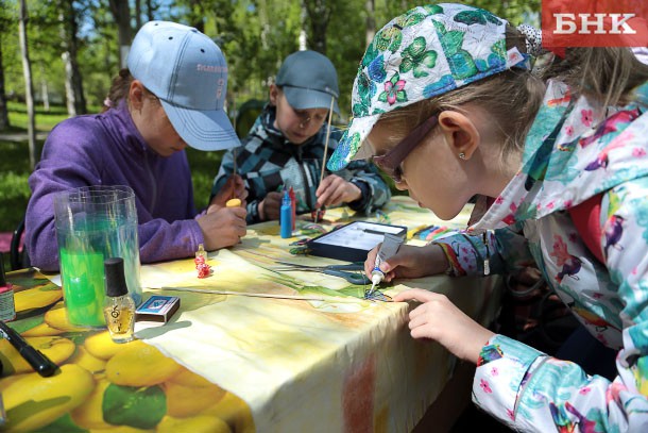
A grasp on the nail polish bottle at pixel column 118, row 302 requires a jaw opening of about 2.9 centimetres.
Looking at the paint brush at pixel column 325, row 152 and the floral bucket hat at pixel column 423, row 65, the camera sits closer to the floral bucket hat.
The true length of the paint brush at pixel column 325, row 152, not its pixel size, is 25.9 centimetres.
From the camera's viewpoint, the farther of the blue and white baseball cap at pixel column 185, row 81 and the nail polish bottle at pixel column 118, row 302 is the blue and white baseball cap.
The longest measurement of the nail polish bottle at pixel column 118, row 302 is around 8.6 centimetres.
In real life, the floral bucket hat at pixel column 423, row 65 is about 24.1 centimetres long.
